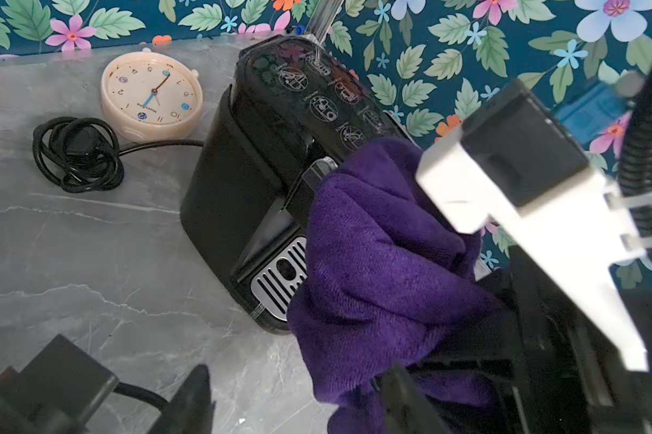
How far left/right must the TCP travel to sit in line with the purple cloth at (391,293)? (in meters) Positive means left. -0.039
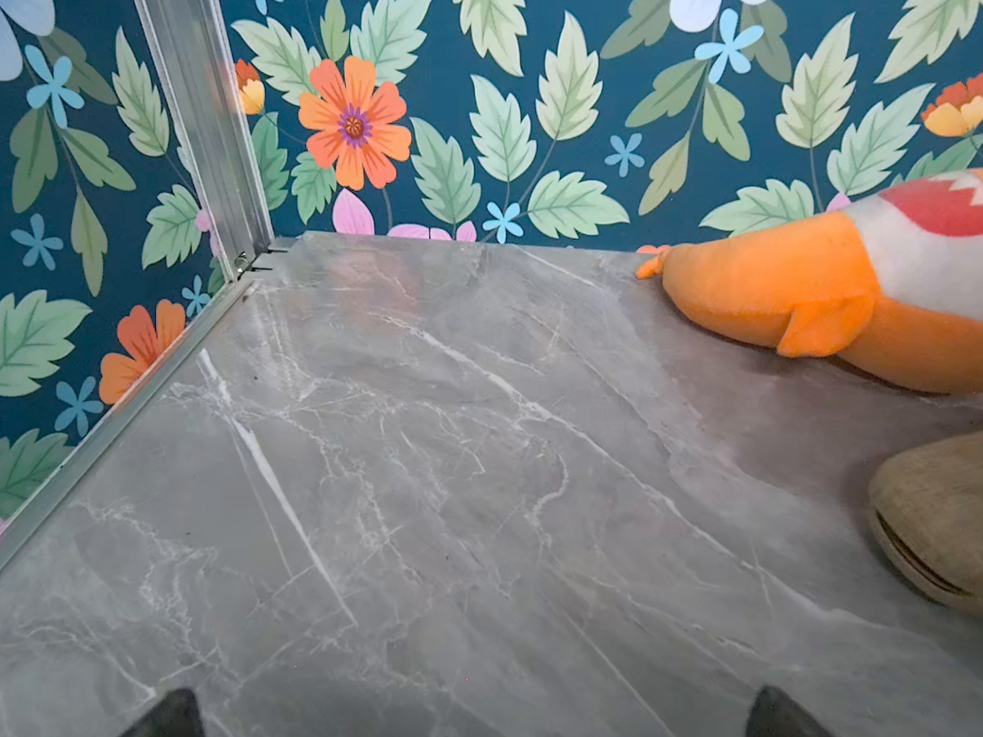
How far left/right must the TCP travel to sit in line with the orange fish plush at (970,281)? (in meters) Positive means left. -0.211
